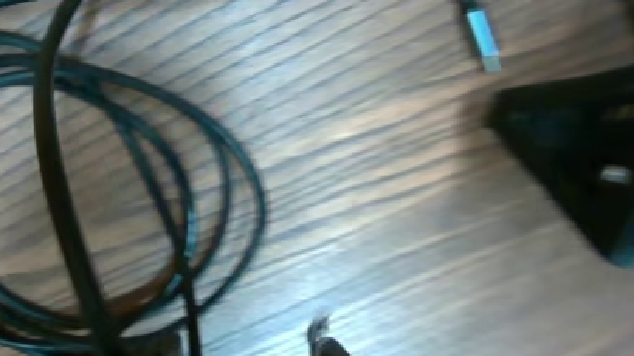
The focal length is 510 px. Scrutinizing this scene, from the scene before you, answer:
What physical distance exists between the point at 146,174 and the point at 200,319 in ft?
0.233

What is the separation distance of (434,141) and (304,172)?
2.43 inches

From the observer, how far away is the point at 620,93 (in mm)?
176

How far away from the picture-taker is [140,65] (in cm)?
19.6

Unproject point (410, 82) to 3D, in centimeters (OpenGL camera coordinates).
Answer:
(4.0, 4.2, -22.8)

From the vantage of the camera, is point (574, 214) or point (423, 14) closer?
point (574, 214)

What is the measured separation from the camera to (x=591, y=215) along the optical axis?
17.4cm

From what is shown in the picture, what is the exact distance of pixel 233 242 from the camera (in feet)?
0.723

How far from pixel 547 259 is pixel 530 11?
0.393 ft

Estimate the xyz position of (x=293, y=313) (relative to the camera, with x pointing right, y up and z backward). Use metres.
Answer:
(-0.012, -0.063, -0.235)

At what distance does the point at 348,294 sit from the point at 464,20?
0.439 ft

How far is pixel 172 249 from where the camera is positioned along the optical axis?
21.4 centimetres

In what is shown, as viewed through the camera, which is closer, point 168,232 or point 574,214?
point 574,214

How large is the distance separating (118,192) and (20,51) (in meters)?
0.067

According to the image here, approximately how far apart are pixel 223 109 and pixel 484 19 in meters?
0.117

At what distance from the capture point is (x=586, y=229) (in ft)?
0.573

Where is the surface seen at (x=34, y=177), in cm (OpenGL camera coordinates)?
(-11.5, 0.0, -19.3)

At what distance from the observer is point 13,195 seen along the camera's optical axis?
7.55 inches

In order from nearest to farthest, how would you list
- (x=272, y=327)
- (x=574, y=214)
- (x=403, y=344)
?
(x=574, y=214) < (x=272, y=327) < (x=403, y=344)

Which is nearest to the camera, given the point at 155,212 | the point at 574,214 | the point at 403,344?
the point at 574,214

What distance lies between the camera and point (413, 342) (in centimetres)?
25.5

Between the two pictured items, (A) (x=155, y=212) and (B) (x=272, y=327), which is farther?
(B) (x=272, y=327)

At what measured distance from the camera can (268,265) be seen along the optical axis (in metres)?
0.227
